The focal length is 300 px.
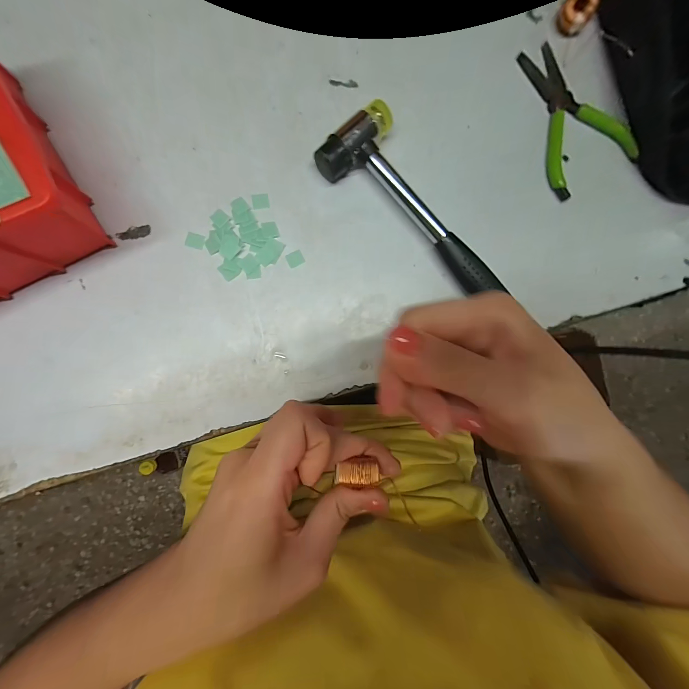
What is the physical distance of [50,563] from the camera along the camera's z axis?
0.828m

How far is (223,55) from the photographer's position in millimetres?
217

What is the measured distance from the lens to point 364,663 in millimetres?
152

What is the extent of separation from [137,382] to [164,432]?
1.56 inches

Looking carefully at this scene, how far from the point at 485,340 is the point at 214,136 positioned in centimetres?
23.2

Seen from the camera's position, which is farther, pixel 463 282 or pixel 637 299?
pixel 637 299

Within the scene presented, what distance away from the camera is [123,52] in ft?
0.695

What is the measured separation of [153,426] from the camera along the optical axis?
0.670 ft

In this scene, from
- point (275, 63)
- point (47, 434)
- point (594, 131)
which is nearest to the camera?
point (47, 434)

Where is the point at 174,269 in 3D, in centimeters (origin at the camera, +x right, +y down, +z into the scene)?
(-11.9, -5.2, 20.9)

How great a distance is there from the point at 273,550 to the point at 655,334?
145.5 centimetres

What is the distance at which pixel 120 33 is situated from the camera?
211 mm

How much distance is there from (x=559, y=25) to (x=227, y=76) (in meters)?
0.266

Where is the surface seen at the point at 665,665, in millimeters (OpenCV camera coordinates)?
(175, 175, 164)

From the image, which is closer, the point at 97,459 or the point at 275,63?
the point at 97,459

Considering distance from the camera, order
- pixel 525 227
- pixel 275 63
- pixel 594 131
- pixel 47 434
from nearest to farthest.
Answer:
pixel 47 434 → pixel 275 63 → pixel 594 131 → pixel 525 227

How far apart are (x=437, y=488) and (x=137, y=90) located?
0.412 m

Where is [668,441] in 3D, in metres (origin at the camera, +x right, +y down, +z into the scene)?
(1.124, 0.335, 1.043)

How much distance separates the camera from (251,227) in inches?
8.47

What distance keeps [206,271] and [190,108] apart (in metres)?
0.120

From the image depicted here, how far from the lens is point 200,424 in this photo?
0.678 ft

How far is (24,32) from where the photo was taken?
20.2 cm
